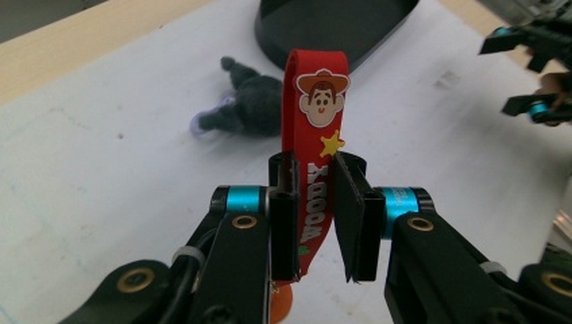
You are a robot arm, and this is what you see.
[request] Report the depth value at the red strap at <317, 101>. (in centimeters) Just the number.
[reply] 9.1
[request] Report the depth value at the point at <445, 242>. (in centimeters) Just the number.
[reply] 6.4
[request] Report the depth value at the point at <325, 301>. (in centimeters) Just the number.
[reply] 26.6
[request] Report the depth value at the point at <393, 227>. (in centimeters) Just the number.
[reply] 7.4
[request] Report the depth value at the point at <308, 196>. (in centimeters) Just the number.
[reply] 10.8
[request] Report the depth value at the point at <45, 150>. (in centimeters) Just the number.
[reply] 26.4
